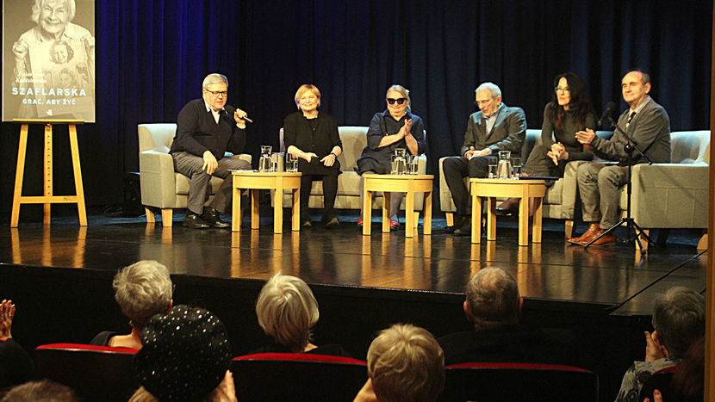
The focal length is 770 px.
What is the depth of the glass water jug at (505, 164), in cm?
544.5
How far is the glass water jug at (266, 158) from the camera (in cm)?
604.7
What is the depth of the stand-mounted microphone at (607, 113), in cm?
480.5
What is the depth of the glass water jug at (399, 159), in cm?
590.6
